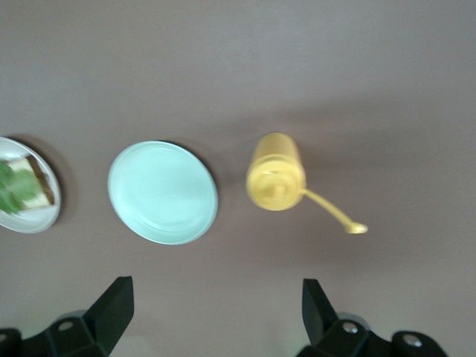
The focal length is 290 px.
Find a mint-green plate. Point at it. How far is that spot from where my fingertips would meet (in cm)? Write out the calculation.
Where the fingertips would meet: at (220, 284), depth ≈ 16.4 cm
Mint-green plate: at (162, 190), depth ≈ 53.0 cm
Forward = object depth - fingertip depth = 53.0 - 16.4 = 36.6 cm
Right of the fingertips ≈ -13.1 cm
Down from the fingertips ≈ -4.1 cm
Total distance = √(forward² + right² + down²) = √(36.6² + (-13.1)² + (-4.1)²) = 39.1 cm
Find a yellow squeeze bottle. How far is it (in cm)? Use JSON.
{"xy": [277, 174], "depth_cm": 31.7}
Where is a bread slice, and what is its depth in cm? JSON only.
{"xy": [43, 200], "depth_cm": 56.7}
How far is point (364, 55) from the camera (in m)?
0.41
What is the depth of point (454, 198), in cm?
46.1
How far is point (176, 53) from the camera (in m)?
0.45
